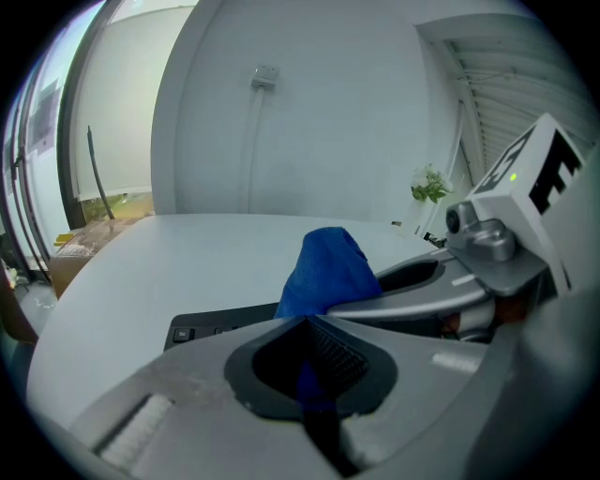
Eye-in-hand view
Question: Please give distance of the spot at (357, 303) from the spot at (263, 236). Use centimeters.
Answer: 27.9cm

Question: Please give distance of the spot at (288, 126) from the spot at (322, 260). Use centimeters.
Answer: 59.1cm

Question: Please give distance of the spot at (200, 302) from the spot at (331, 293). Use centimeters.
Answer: 16.3cm

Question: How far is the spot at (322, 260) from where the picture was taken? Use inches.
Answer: 4.0in

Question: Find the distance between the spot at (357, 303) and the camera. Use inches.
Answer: 3.4in

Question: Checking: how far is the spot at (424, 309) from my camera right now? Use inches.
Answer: 2.1in

